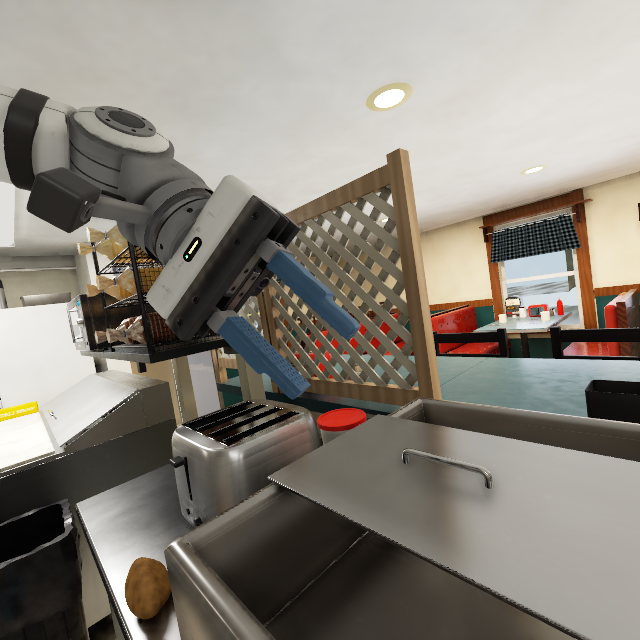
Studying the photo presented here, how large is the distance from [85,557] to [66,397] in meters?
1.16

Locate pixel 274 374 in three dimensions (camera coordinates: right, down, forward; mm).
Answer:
(-31, 37, 229)

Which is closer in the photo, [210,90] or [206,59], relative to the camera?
[206,59]

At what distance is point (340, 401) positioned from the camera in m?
1.11

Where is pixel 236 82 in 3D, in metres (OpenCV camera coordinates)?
(-0.297, -0.846, 1.200)

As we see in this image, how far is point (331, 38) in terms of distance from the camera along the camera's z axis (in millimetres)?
1064

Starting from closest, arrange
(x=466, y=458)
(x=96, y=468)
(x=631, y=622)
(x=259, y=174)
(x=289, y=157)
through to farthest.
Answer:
1. (x=631, y=622)
2. (x=466, y=458)
3. (x=96, y=468)
4. (x=289, y=157)
5. (x=259, y=174)

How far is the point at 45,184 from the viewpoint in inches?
6.58

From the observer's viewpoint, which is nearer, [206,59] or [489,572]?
[489,572]

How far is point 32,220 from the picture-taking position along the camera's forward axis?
87.83 inches

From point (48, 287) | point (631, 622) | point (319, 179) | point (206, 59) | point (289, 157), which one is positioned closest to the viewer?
point (631, 622)

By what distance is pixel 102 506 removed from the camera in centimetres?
84.3

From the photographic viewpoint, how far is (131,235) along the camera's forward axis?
0.816ft

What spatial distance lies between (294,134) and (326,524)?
166.6cm

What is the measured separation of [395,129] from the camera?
174.4 centimetres

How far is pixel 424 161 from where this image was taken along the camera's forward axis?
2.27 m

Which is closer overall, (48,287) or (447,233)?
(48,287)

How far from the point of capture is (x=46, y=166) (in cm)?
24.3

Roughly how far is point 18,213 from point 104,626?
2315 millimetres

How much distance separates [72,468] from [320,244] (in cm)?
413.0

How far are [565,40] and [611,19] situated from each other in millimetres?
130

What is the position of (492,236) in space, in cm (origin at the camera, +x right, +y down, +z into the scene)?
(233.8, -113.2, 456.6)

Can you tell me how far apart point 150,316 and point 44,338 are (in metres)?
2.35
